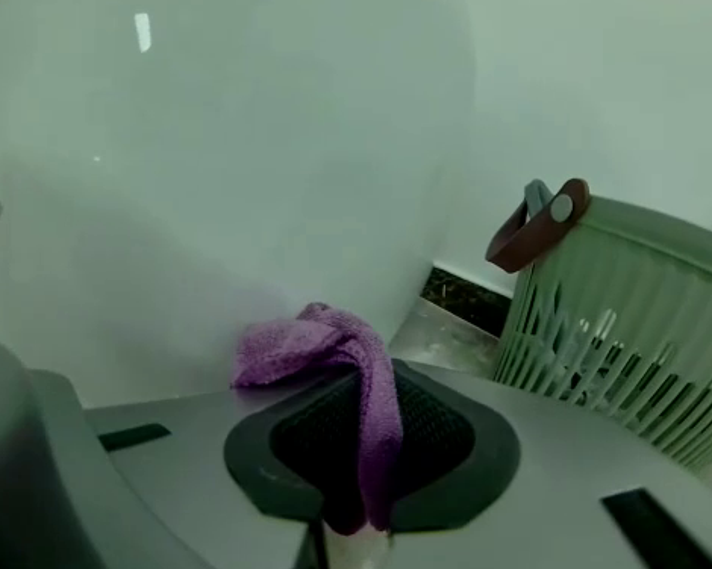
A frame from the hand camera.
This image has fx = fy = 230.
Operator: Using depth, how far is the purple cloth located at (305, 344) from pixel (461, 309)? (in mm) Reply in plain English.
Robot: Roughly 480 mm.
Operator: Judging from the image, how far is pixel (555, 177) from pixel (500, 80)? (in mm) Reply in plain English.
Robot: Looks like 226 mm.
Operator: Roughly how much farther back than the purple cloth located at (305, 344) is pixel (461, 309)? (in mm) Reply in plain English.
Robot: by 399 mm
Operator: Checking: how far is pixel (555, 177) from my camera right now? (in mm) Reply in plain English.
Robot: Approximately 287 mm.
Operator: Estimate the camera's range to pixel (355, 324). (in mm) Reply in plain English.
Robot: Around 111 mm.
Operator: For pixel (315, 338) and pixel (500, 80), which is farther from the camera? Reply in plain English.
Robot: That's pixel (500, 80).
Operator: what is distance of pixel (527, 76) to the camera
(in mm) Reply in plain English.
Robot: I'd estimate 247 mm.
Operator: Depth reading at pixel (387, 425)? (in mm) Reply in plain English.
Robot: About 92 mm from the camera.
